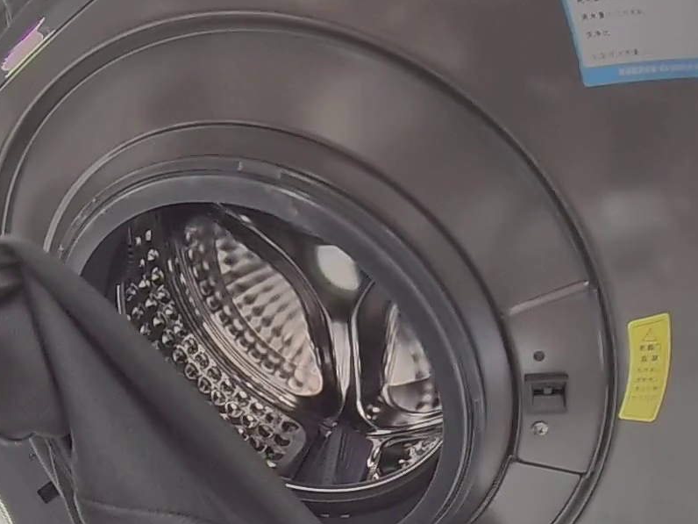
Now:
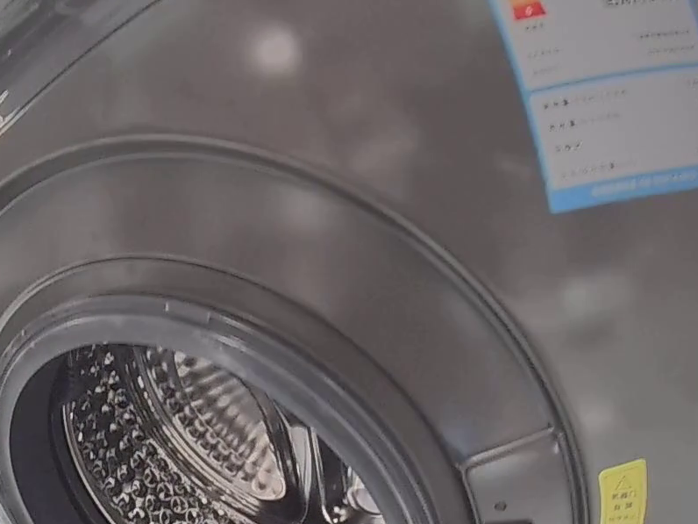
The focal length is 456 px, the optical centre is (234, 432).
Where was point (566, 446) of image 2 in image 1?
[599, 299]
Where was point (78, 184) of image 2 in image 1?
[156, 57]
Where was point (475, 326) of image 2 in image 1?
[518, 181]
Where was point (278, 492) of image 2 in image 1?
[315, 389]
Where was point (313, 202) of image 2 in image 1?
[372, 69]
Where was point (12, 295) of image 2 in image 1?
[83, 167]
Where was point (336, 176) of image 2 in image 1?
[397, 47]
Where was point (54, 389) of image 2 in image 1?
[112, 269]
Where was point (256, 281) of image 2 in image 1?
[322, 141]
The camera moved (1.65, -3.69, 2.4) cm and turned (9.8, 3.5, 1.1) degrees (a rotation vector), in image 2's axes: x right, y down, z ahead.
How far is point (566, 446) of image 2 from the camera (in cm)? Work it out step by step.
In image 1: (599, 299)
Lens distortion: too large to triangulate
Estimated depth ≈ 15.1 cm
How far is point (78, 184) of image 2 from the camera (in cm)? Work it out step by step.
In image 1: (156, 57)
Lens distortion: too large to triangulate
Estimated depth ≈ 18.1 cm
